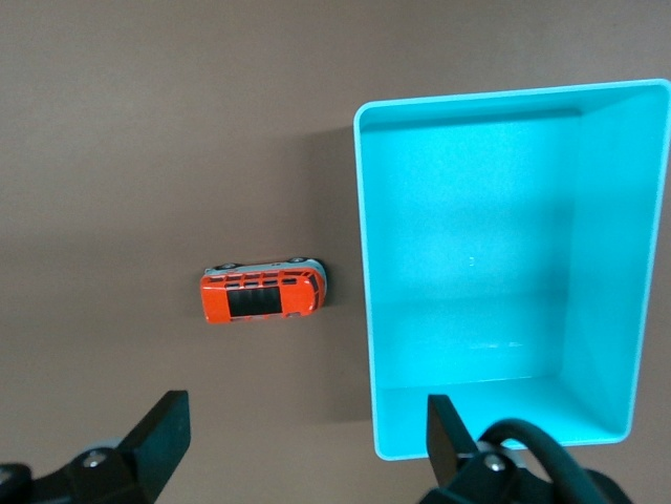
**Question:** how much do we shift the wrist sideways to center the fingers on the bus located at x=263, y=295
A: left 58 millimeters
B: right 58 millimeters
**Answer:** A

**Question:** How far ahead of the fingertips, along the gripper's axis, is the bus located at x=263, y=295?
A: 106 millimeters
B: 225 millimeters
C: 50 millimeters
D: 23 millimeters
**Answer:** B

